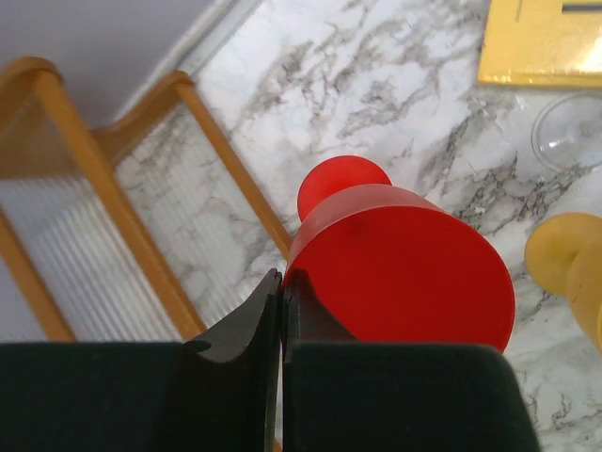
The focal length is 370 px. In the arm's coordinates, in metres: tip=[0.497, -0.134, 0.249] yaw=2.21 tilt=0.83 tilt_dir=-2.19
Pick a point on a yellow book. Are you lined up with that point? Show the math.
Yellow book: pixel (542, 42)
Spot straight below the gripper: (369, 227)
Offset right in the picture ≈ 0.141 m
Offset up in the picture ≈ 0.157 m
Picture right, in the arm's axes = (cos(yaw), sin(yaw)) = (cos(2.21), sin(2.21)) = (-0.597, 0.803)
Picture up, in the arm's axes = (-sin(yaw), cos(yaw)) = (-0.803, -0.597)
Move = offset right × picture right + offset up × picture up = 0.141 × (-0.597, 0.803) + 0.157 × (-0.803, -0.597) = (-0.210, 0.019) m
New position = tip + move = (0.497, -0.134) + (-0.210, 0.019) = (0.287, -0.115) m
Distance to move = √((-0.210)² + 0.019²) = 0.211 m
Lined up (within 0.02 m)? 0.211 ≥ 0.02, so no
